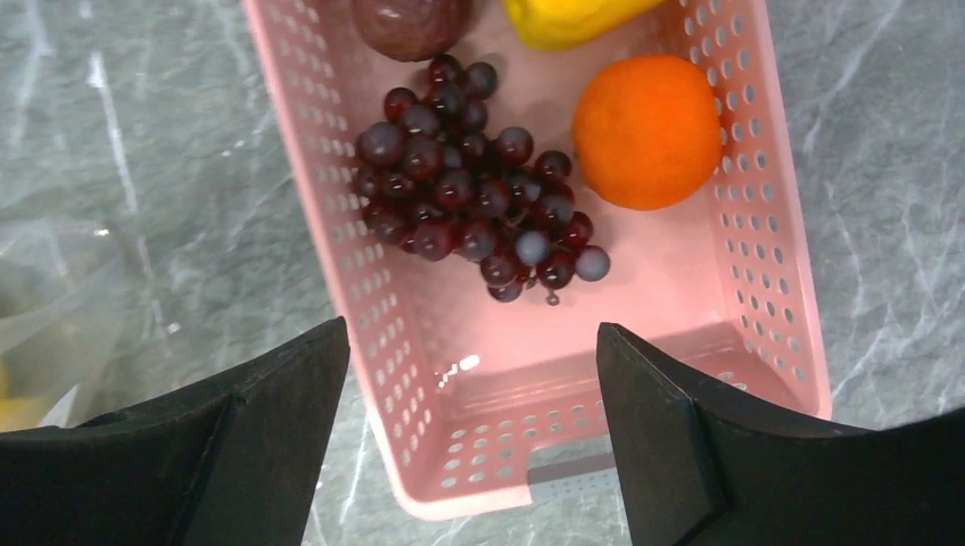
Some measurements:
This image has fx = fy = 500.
- A puck slides from the round orange fruit at (644,120) horizontally toward the left border of the image. Will it go over the image's central vertical line?
(a) no
(b) yes
- (b) yes
- Compared with the spot now at the image centre, does the round orange fruit at (644,120) slip out of the picture later or earlier when the camera turns right?
(a) later
(b) earlier
- (a) later
